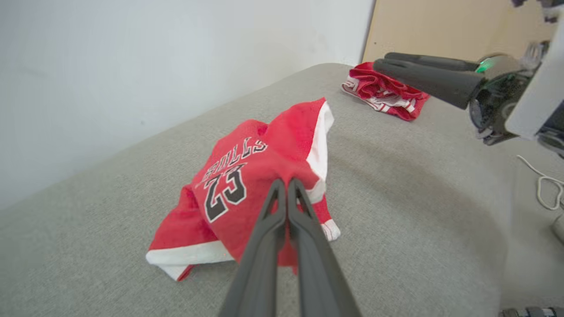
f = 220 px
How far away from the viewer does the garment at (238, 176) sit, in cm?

It's 11.9 cm away.

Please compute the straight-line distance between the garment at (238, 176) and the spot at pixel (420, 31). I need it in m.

Close to 1.260 m.

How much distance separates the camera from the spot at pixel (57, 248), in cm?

That's 19.4 cm.

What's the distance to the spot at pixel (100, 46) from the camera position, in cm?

The depth is 42.4 cm.

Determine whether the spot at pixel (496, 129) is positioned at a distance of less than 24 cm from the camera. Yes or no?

yes

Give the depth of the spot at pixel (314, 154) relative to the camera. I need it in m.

I'd say 0.139 m.

